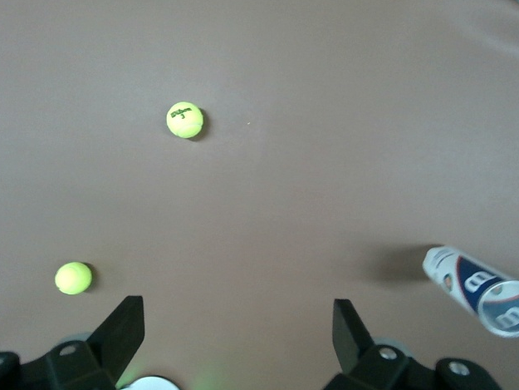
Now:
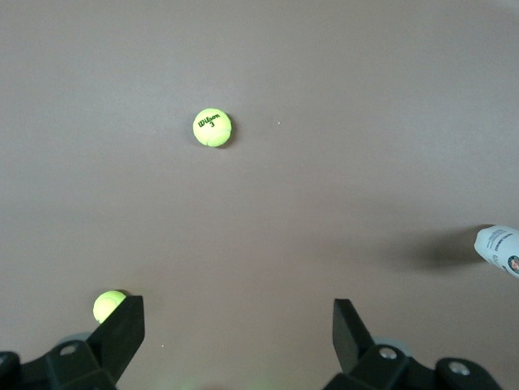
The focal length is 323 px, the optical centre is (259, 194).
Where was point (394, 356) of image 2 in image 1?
on the gripper
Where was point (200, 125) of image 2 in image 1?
[172, 116]
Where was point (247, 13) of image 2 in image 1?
[230, 18]
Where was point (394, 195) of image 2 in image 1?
[350, 204]
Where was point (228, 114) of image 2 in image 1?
[202, 109]
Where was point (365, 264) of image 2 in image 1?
[316, 268]
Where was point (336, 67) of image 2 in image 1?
[308, 77]
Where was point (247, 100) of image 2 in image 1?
[221, 98]
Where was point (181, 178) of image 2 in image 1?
[153, 164]
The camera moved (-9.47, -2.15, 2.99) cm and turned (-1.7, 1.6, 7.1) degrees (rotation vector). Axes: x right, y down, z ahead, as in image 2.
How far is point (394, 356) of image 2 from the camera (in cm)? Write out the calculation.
Match in image 1: it moves with the camera, so can't triangulate
Estimated depth ≈ 10.3 cm
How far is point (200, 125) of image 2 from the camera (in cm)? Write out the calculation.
Match in image 1: (172, 116)
Lens distortion: small
Without the rotation = (172, 116) rotated by (1.7, -1.6, -7.1) degrees = (152, 117)
Shift in x = 152 - 200 = -48 px
Pixels from centre = 152 - 259 = -107 px
Depth = (focal length · move right - pixels from centre · move ahead) / shift = (323 · (-9.47) - (-107) · 2.99) / (-48) = (-3058.81 - (-319.93)) / (-48) = -2738.88 / (-48) = 57.1 cm
